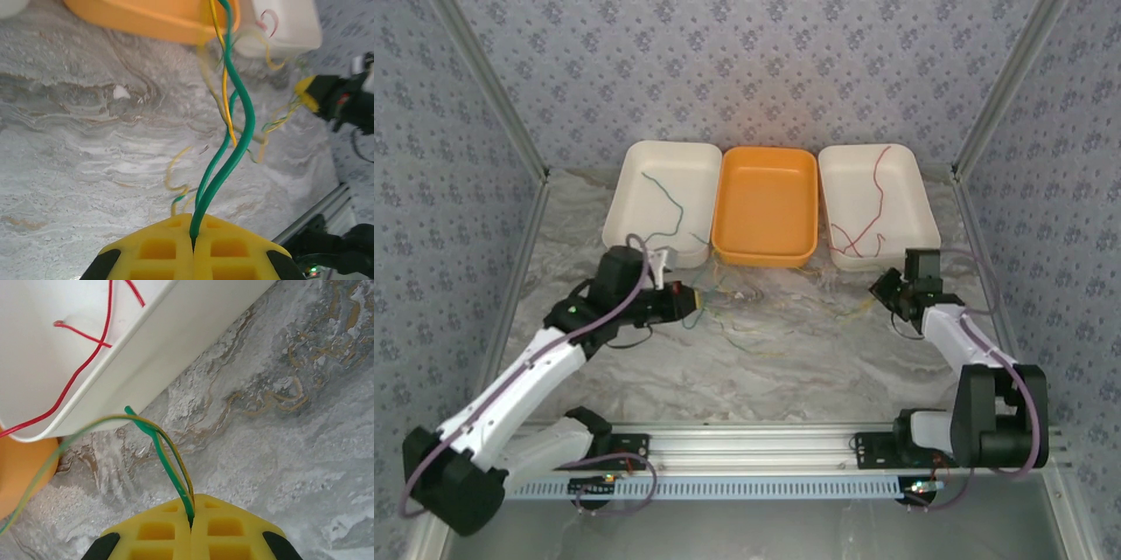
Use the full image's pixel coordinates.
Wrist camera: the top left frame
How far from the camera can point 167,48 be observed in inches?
13.36

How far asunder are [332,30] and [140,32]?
620mm

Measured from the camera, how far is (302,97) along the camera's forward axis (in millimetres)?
411

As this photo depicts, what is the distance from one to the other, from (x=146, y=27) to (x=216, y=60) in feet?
0.540

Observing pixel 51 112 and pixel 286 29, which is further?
pixel 286 29

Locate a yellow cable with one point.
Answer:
[224, 87]

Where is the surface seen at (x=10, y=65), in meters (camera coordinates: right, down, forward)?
(-0.172, -0.072, 0.218)

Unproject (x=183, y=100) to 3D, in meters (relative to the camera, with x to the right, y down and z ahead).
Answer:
(-0.009, -0.060, 0.344)

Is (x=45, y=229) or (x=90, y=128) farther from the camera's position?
(x=90, y=128)

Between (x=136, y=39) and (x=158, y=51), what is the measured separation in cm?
3.5

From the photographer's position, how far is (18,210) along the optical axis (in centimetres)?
20.6

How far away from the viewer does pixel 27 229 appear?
20.8 centimetres

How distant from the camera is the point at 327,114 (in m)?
0.381

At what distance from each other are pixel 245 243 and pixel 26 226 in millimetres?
223

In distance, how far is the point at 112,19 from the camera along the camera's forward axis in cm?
25.1

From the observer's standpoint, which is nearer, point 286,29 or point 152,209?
point 152,209

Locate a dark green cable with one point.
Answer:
(225, 166)

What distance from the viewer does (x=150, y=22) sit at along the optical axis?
0.258 metres

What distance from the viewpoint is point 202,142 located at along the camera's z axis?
354mm
